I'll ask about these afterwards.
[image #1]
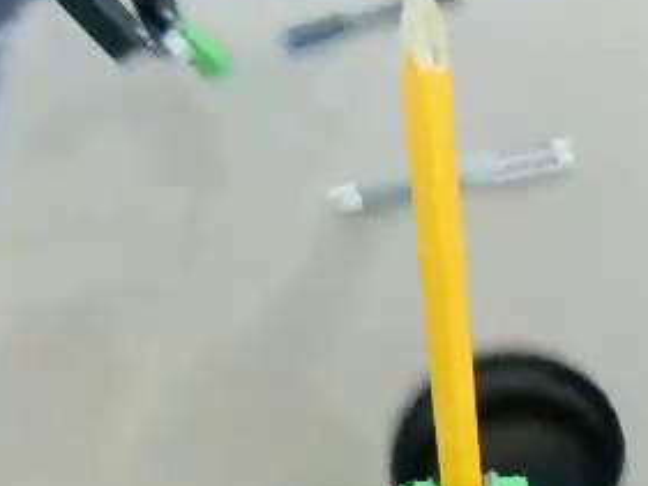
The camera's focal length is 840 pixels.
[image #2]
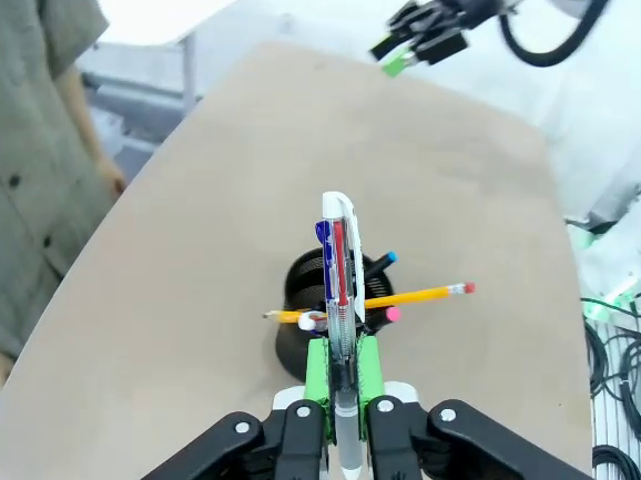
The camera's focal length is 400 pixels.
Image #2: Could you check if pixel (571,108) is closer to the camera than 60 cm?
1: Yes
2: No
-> 2
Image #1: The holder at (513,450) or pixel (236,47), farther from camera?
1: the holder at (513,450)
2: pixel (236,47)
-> 2
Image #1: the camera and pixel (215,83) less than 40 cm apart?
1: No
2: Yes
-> 1
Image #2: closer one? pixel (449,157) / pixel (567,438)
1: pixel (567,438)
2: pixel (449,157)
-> 1
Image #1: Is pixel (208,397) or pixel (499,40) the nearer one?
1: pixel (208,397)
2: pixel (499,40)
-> 1
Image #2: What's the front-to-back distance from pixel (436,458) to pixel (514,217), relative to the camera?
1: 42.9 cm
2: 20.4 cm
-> 1
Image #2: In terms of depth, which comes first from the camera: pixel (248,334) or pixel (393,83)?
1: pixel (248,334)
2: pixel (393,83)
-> 1
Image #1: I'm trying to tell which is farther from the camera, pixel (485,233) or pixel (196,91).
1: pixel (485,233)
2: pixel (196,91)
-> 2
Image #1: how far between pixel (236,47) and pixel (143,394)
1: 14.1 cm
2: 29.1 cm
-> 2
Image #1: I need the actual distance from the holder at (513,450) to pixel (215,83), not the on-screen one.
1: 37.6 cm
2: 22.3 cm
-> 1
